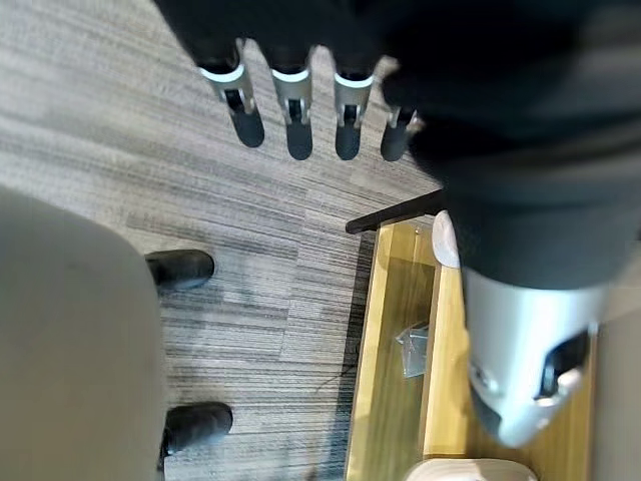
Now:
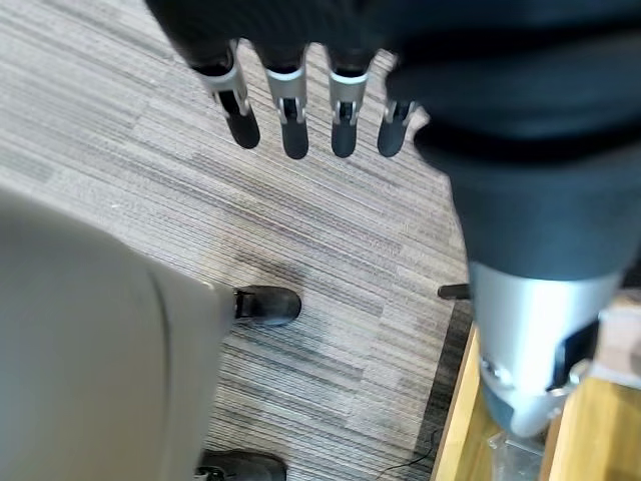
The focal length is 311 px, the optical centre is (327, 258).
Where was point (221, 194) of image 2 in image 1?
[92, 156]
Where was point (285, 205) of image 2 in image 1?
[174, 161]
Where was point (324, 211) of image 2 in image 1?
[219, 164]
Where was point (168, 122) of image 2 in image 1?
[3, 77]
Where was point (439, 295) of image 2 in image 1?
[346, 230]
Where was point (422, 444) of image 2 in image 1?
[349, 357]
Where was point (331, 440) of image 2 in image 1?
[268, 374]
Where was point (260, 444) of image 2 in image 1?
[200, 396]
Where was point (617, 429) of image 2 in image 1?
hidden
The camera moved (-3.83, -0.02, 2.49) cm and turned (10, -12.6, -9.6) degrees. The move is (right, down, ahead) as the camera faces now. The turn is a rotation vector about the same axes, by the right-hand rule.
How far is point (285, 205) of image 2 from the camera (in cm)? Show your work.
Match in image 1: (174, 161)
Lens distortion: small
With the camera's turn undone = (174, 161) rotated by (-10, 12.6, 9.6) degrees = (268, 207)
Disparity in x = 268 - 285 = -17 px
Pixels from centre = 268 - 327 = -59 px
Depth = (focal length * move right - pixels from centre * move ahead) / disparity = (311 * (-3.83) - (-59) * 2.49) / (-17) = (-1191.13 - (-146.91)) / (-17) = -1044.22 / (-17) = 61.4 cm
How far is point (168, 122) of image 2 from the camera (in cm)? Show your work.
Match in image 1: (3, 77)
Lens distortion: small
With the camera's turn undone = (3, 77) rotated by (-10, 12.6, 9.6) degrees = (160, 131)
Disparity in y = 131 - 122 = 9 px, too small to triangulate
Estimated depth ≈ 56.9 cm
